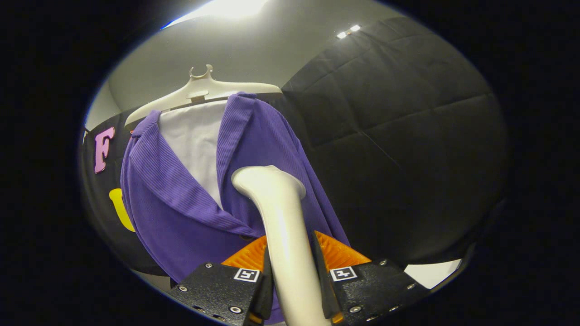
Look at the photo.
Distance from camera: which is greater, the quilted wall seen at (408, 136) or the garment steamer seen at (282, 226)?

Ranking the quilted wall seen at (408, 136) and the garment steamer seen at (282, 226) by depth, the farther comes out as the quilted wall.

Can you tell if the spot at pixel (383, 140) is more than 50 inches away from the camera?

No.

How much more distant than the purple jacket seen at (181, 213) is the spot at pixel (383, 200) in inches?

The spot at pixel (383, 200) sits deeper in the scene than the purple jacket seen at (181, 213), by 14.9 inches.

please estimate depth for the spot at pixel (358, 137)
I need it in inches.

The range from the camera to the spot at pixel (358, 137) is 22.0 inches.

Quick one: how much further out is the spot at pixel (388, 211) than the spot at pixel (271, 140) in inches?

In this image, the spot at pixel (388, 211) is behind the spot at pixel (271, 140) by roughly 10.5 inches.

